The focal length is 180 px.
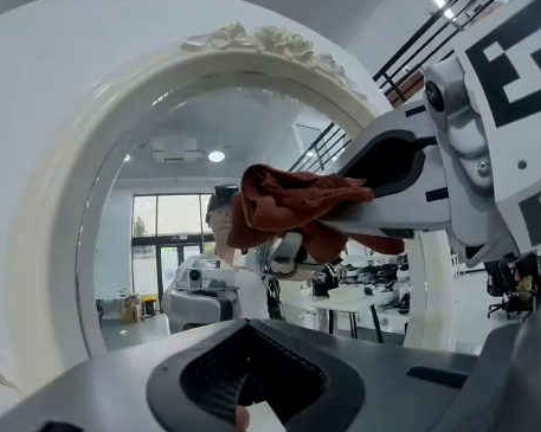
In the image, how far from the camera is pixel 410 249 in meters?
0.283

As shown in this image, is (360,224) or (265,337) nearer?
(265,337)

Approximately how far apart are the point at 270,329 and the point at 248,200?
0.280 ft

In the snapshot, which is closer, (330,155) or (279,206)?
(279,206)

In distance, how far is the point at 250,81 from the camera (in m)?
0.245

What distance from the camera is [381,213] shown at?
0.107 metres

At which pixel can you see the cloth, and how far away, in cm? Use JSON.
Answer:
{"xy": [291, 200], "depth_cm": 11.4}

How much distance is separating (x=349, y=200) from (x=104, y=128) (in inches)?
7.94

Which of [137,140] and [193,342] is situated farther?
[137,140]

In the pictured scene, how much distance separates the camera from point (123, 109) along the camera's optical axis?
0.117 meters

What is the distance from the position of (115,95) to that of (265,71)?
21.5 cm

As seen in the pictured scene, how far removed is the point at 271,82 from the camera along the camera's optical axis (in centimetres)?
25.9

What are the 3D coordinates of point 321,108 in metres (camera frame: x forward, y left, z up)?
(0.302, -0.095, 0.195)

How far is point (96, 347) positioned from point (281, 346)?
15.0 cm

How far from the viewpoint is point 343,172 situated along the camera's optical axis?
0.461 feet

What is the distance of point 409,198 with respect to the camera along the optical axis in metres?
0.097

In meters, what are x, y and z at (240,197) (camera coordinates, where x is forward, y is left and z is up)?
(0.134, 0.022, 0.015)

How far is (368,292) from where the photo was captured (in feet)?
6.209
